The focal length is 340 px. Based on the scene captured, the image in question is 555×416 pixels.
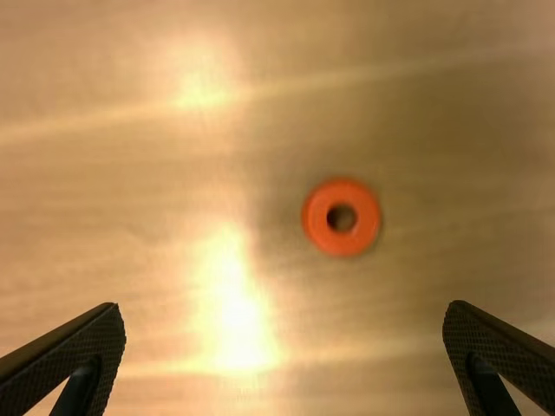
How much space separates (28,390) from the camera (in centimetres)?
5.5

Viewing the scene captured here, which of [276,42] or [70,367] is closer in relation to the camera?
[70,367]

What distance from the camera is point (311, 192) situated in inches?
7.98

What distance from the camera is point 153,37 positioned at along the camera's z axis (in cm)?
20.5

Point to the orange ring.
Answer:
(316,219)

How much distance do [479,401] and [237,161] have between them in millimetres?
166

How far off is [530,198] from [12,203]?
31.9cm

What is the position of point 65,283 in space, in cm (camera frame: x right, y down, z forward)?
(-14.0, 5.0, 21.8)

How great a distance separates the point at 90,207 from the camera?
214 millimetres

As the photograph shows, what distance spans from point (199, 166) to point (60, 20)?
127mm

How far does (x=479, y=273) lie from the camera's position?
0.649 feet

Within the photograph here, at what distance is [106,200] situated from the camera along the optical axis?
0.21m

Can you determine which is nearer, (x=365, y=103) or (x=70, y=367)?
(x=70, y=367)

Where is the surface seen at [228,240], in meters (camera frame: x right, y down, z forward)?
(-0.032, 0.021, 0.208)

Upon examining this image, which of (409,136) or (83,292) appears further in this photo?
(83,292)

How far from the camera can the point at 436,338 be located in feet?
0.66

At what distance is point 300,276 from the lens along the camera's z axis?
0.676 ft

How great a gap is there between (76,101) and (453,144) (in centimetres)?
23.0
